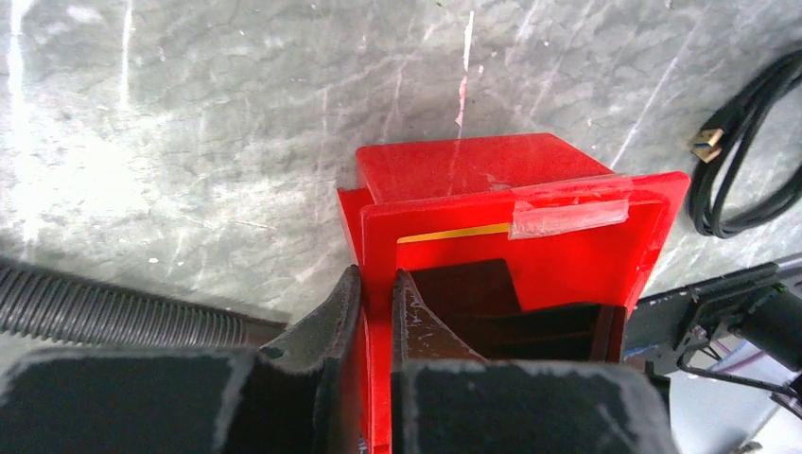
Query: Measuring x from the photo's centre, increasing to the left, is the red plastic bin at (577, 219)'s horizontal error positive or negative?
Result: negative
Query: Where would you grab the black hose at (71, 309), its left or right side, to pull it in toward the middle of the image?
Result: right
